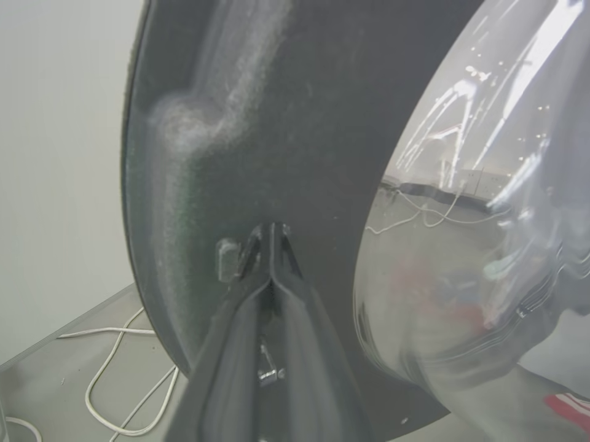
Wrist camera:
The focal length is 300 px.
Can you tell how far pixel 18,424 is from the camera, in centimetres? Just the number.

58.0

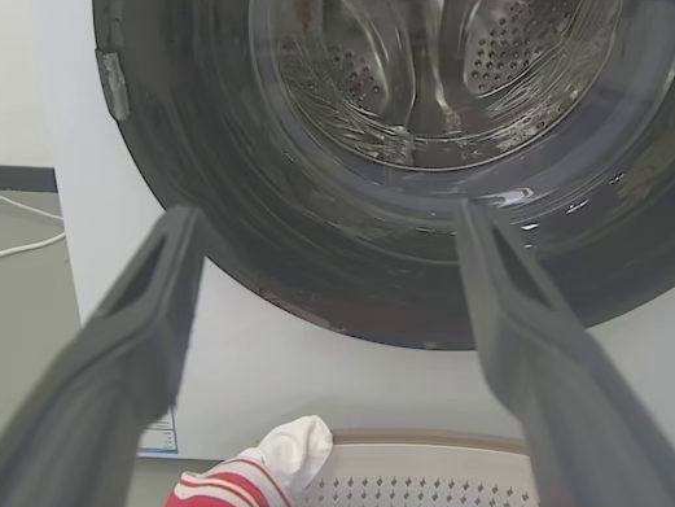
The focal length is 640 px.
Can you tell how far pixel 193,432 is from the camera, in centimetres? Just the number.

66.3

